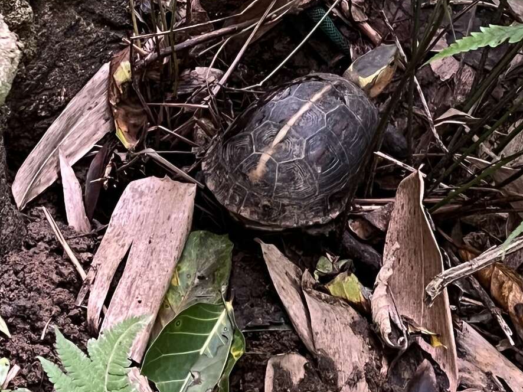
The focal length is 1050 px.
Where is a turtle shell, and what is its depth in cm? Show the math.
Location: (294, 154)
Endpoints: (224, 208), (367, 98)
Size in the image = √((367 − 224)² + (208 − 98)²) = 180 px
Actual size ≈ 15.7 cm
Depth = focal length × actual size ÷ size in the image = 1050 × 15.7 ÷ 180 = 91.6 cm
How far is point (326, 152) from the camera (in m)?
0.932
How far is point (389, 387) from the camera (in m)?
0.815
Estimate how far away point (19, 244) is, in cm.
78.6
